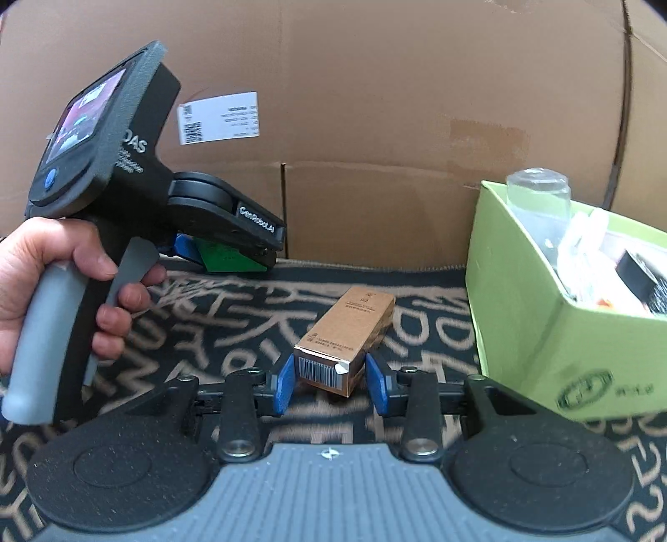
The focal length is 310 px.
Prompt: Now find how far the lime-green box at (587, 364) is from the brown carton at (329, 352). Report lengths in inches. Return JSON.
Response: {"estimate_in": 5.3}

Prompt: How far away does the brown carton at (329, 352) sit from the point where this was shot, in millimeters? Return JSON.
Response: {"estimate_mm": 134}

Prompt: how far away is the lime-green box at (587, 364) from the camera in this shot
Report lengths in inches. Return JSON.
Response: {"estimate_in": 4.5}

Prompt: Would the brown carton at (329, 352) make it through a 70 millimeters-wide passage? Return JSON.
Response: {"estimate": true}

